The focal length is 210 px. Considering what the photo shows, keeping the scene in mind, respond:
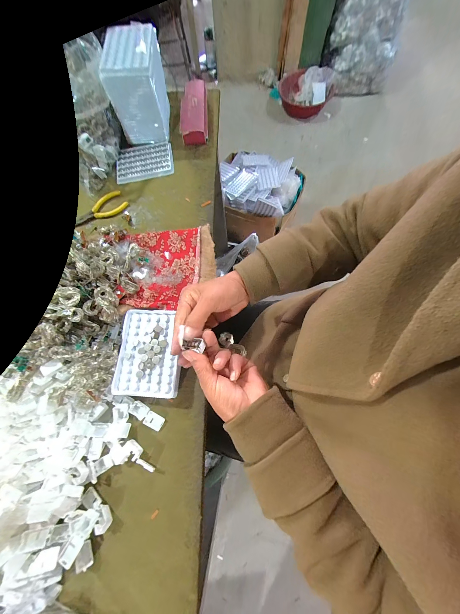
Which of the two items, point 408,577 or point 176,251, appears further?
point 176,251

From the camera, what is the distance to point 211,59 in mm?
1561

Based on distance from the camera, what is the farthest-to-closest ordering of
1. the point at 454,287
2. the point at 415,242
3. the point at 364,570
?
the point at 364,570 → the point at 415,242 → the point at 454,287

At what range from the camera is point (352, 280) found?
0.19 metres

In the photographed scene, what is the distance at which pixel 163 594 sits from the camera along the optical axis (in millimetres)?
265

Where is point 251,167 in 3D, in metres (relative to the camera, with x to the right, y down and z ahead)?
(0.090, -0.595, 0.909)

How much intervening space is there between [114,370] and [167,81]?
2.32 m

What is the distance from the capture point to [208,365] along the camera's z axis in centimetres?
26.1

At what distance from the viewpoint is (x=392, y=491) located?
155 mm

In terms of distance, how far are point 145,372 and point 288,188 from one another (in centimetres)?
89.9

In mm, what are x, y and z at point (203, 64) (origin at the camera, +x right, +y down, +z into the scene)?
(-203, -1850, 1626)

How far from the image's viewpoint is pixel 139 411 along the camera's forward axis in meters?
0.32

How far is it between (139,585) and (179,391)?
23.0 centimetres

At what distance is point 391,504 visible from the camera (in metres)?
0.15

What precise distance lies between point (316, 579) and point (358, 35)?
198.6cm

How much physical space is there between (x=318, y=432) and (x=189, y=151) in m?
0.57

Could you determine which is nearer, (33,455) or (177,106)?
(33,455)

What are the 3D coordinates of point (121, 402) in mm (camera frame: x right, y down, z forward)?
(-166, 147, 325)

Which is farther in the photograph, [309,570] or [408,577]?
[309,570]

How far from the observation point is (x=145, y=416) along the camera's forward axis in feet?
1.05

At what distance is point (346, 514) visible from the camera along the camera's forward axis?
0.21 metres

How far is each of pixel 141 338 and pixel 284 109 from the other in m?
1.81

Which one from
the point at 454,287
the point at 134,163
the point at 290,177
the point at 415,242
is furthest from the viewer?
the point at 290,177
